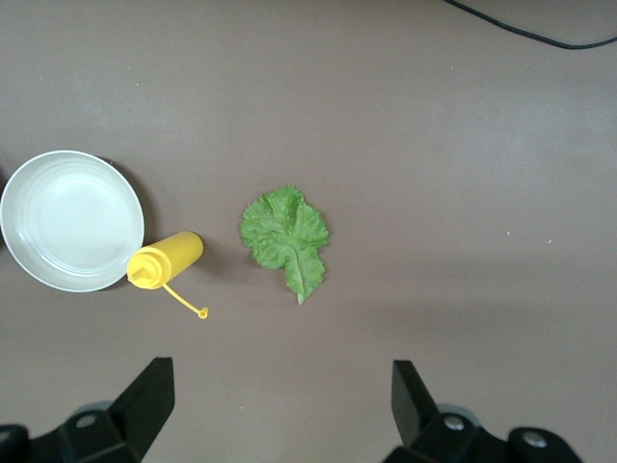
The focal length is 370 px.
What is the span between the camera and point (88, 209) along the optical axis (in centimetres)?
53.3

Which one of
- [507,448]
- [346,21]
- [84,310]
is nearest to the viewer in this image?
[507,448]

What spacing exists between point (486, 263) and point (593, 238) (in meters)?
0.163

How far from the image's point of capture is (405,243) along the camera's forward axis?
549 millimetres

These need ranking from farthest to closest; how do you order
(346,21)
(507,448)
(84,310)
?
(84,310), (346,21), (507,448)

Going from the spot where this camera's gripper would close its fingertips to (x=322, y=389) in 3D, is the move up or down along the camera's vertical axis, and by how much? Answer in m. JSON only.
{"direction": "down", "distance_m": 0.185}

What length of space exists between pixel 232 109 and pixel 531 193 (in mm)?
444

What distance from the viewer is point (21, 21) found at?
49.6cm

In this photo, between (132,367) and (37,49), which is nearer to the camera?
(37,49)

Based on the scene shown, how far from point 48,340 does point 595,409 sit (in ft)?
2.850

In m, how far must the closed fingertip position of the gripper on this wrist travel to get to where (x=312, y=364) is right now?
0.438

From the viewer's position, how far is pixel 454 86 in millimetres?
514

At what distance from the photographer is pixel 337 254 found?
55.0 centimetres

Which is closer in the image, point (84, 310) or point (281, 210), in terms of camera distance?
point (281, 210)

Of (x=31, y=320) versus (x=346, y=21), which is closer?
(x=346, y=21)

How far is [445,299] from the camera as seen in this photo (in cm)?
56.2

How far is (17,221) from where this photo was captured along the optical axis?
0.523 meters

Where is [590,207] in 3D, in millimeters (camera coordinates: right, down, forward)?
(410, -37, 542)

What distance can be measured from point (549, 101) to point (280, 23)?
38.8 centimetres

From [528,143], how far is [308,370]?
46.8 centimetres

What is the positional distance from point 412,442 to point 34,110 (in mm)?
626

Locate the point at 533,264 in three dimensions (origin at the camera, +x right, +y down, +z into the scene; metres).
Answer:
(0.334, 0.047, 0.555)

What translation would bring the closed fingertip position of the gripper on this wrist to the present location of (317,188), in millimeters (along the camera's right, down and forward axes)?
(21, -123, 371)

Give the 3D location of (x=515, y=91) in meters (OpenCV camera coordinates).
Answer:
(0.285, -0.198, 0.515)

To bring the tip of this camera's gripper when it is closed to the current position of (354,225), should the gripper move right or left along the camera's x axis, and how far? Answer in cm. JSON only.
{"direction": "right", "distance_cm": 7.4}

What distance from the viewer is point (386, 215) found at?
1.778 feet

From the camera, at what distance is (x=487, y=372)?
1.910 ft
